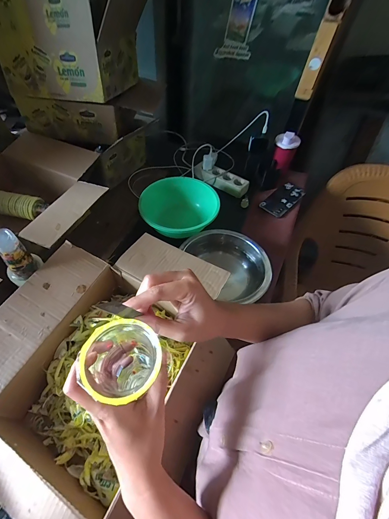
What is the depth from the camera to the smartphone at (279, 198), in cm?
85.2
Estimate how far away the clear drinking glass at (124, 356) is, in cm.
26.8
